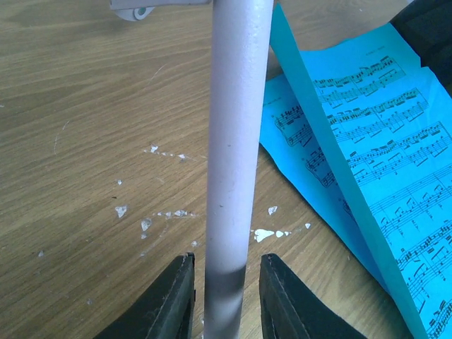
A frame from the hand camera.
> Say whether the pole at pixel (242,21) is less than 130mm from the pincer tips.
Yes
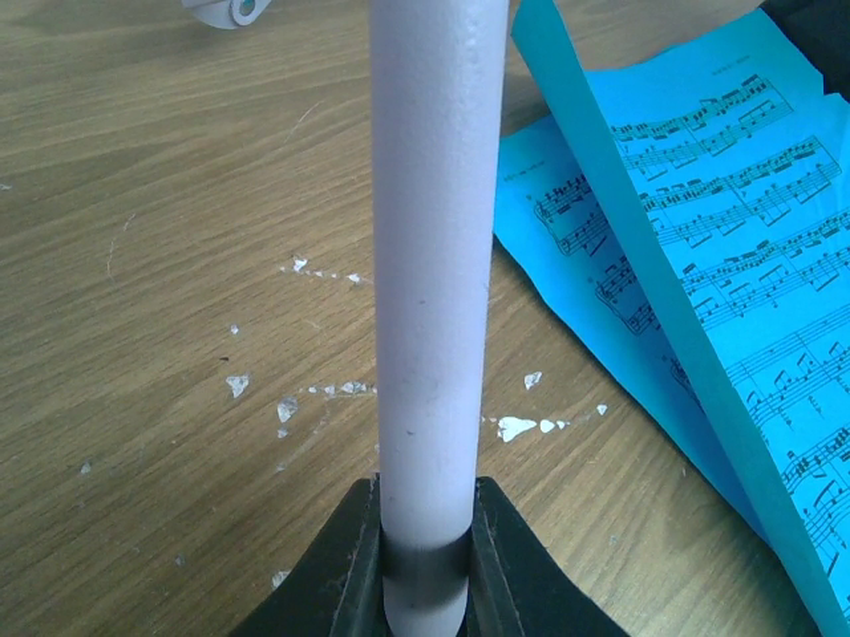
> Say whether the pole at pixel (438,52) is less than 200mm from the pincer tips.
Yes
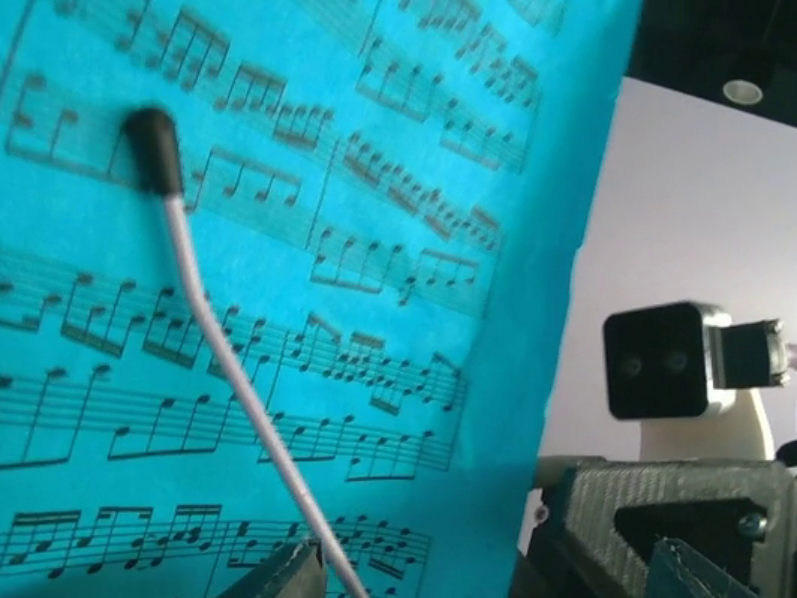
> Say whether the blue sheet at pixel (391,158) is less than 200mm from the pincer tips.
Yes
